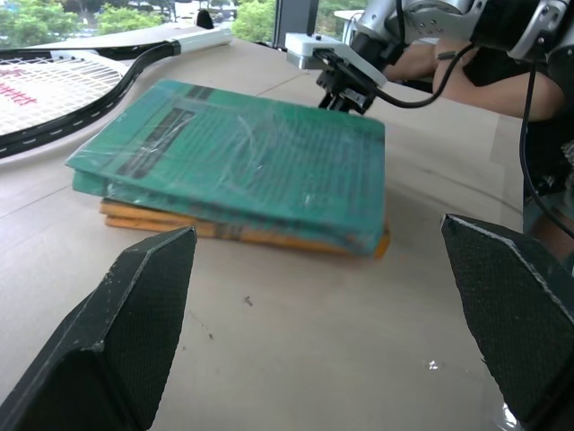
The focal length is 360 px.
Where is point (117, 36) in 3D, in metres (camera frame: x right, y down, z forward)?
(-0.325, -0.346, 0.668)

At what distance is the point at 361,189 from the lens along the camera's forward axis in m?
0.279

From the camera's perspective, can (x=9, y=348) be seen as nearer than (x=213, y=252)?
Yes

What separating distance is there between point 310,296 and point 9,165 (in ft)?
1.002

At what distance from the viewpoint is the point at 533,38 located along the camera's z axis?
0.297 meters

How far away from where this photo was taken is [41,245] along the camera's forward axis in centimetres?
25.3

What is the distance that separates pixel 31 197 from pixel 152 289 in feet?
0.959

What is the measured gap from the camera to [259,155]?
0.297 meters

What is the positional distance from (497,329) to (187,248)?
7.6 centimetres

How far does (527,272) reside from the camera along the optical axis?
6.7 centimetres

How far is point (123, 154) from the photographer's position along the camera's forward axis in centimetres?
27.9

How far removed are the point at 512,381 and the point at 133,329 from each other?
7.5 centimetres

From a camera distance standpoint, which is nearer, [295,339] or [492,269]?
[492,269]

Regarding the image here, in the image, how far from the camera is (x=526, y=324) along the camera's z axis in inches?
2.63

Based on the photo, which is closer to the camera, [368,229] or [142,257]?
[142,257]

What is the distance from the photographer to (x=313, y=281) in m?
0.255

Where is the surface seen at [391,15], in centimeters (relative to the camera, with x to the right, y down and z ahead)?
(10.1, -19.5, 33.9)

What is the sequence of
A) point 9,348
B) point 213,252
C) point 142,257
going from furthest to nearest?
1. point 213,252
2. point 9,348
3. point 142,257

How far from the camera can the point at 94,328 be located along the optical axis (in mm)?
58

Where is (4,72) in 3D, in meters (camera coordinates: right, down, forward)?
(-0.377, -0.193, 0.465)

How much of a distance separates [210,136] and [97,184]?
10.0 centimetres

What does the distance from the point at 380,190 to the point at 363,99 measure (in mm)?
128

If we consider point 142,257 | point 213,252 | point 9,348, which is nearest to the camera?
point 142,257
